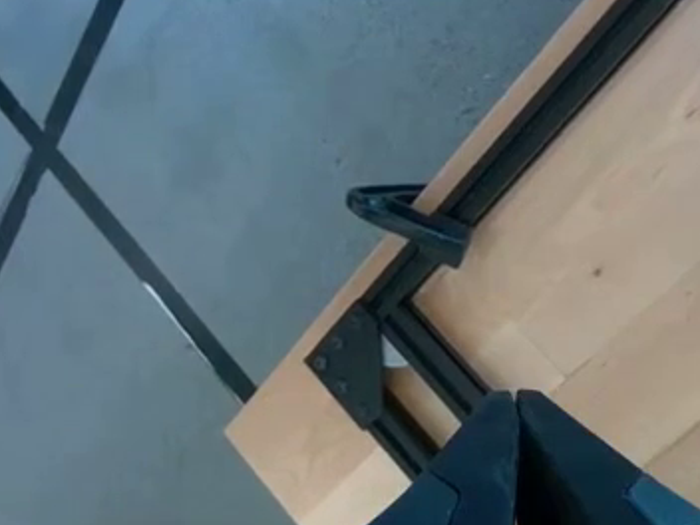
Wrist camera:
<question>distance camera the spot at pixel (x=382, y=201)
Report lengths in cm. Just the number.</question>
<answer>37.5</answer>
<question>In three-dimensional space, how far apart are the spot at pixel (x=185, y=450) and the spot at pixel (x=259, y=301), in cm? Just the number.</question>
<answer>51.8</answer>
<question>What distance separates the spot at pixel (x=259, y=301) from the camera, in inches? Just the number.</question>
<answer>62.0</answer>
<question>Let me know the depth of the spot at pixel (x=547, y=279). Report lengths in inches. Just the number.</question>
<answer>13.9</answer>
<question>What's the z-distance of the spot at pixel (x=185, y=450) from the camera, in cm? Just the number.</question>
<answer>178.7</answer>
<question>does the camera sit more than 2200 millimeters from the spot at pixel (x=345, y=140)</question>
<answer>No.</answer>
